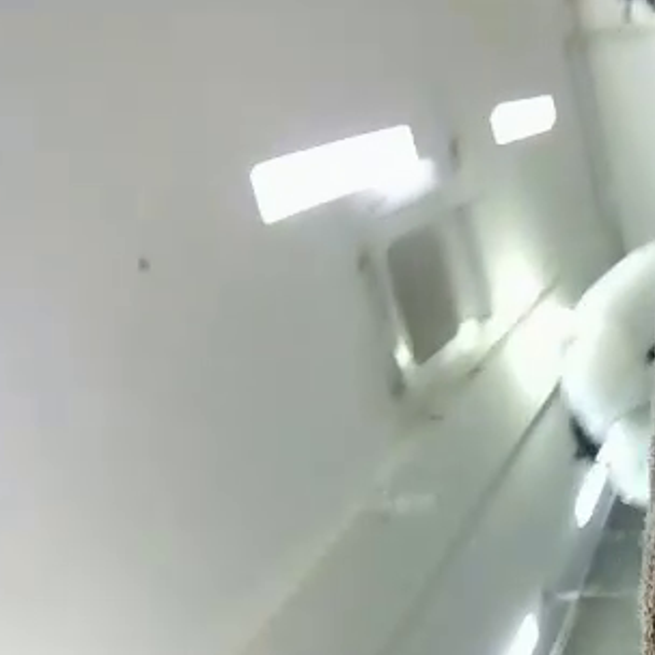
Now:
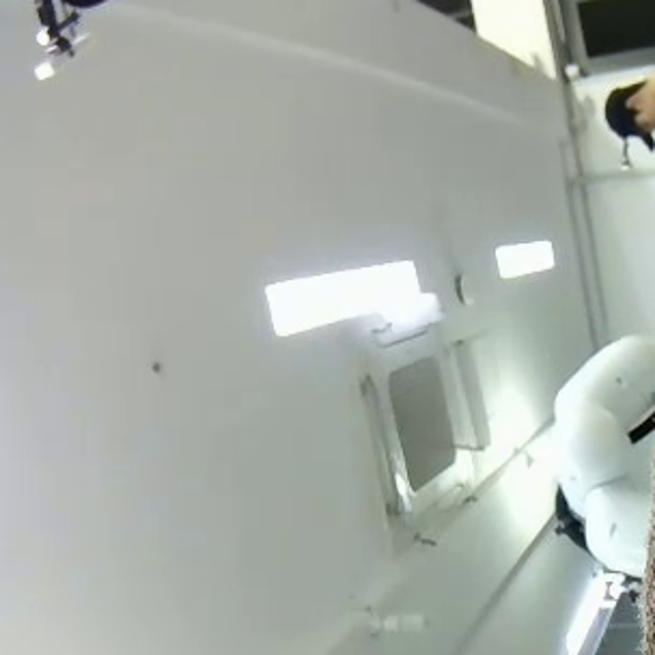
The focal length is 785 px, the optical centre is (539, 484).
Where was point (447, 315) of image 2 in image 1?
[445, 181]
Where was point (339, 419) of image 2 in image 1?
[337, 299]
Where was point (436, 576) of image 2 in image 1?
[444, 452]
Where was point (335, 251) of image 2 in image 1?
[324, 125]
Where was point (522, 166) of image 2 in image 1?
[518, 25]
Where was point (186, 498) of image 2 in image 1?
[183, 399]
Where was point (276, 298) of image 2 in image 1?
[265, 180]
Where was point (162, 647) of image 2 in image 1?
[169, 555]
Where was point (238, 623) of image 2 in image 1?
[244, 521]
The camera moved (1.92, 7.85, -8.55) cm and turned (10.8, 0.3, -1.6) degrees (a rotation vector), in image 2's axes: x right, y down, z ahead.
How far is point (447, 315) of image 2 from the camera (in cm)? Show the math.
Same point in image 1: (445, 181)
Lens distortion: too large to triangulate
Depth by eye ~ 375.4 cm
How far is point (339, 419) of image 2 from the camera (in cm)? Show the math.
Same point in image 1: (337, 299)
Lens distortion: too large to triangulate
Depth by eye ~ 289.5 cm
